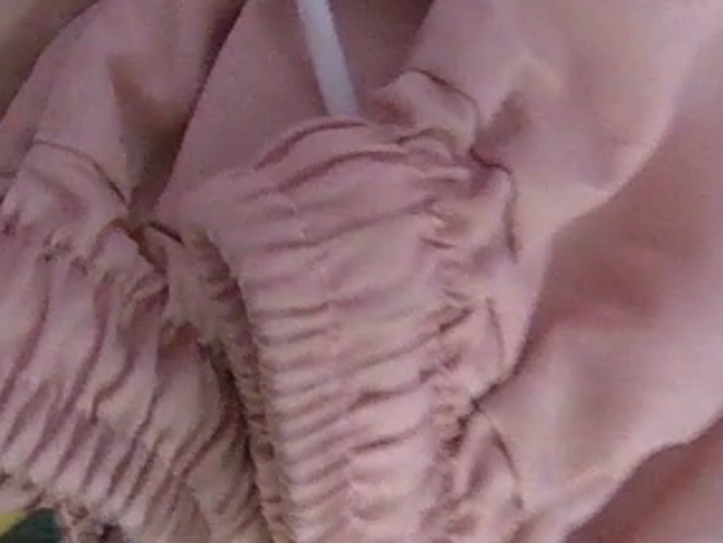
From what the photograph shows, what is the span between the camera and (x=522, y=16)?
0.148 metres

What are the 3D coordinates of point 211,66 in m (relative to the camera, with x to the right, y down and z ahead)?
(-0.026, -0.036, 0.172)

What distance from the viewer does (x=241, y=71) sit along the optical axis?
165 mm

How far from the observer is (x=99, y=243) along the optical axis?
149 mm

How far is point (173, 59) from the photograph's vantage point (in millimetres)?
170

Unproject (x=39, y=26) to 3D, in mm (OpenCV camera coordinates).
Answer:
(-52, -40, 159)

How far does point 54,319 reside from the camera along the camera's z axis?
0.456 ft

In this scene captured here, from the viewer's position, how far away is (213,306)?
0.146 metres

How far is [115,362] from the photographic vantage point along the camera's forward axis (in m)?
0.140

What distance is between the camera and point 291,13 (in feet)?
0.548

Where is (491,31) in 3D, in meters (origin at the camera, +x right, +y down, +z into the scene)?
(0.020, -0.036, 0.147)

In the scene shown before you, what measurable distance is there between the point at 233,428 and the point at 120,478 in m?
0.018

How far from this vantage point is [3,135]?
0.515 feet
